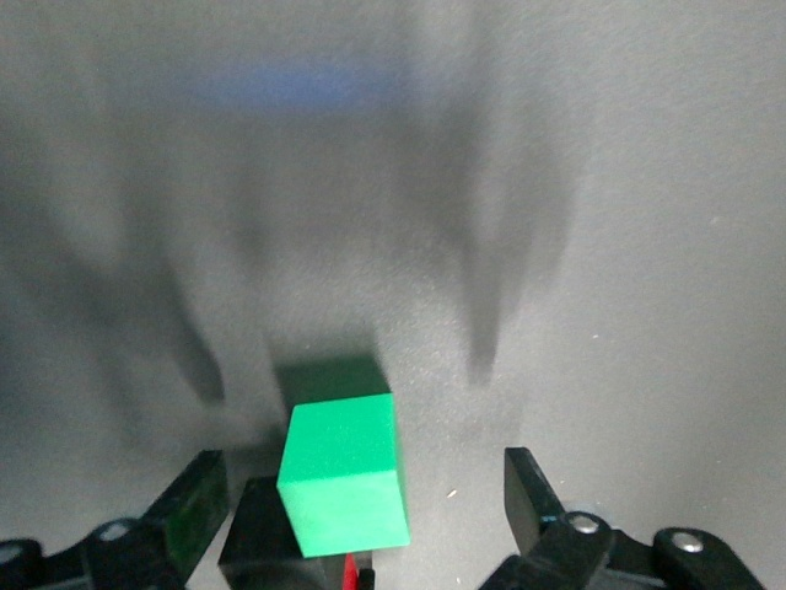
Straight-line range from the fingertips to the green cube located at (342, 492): 37 millimeters.
